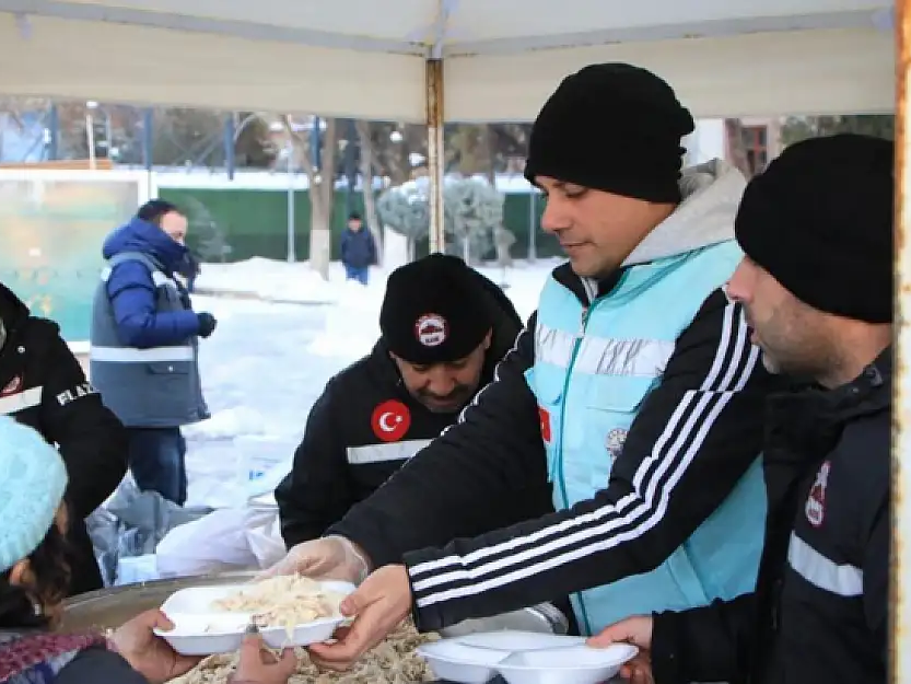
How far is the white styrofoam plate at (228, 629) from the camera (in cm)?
167.8
